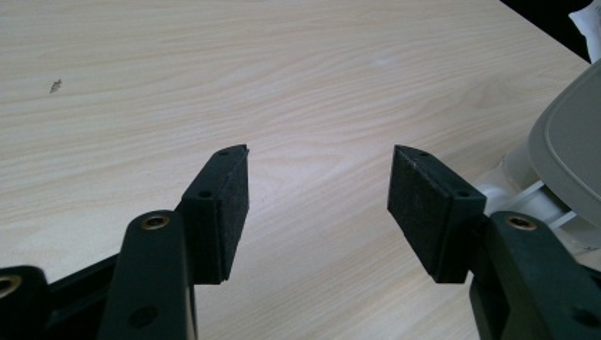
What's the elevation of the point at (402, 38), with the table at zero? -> 0.000 m
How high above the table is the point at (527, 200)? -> 0.083 m
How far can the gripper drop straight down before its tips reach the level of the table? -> 0.109 m
